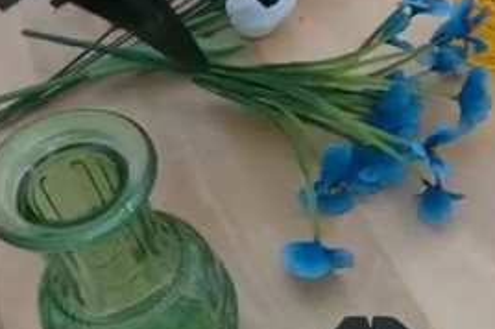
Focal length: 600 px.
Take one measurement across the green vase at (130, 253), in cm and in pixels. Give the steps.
Physical size ≈ 5.7 cm
Edges: (40, 301), (189, 223)
Apparent size = √((189 − 40)² + (301 − 223)²) = 168 px
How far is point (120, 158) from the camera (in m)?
0.17
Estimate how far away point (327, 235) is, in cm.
31.3
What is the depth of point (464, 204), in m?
0.32
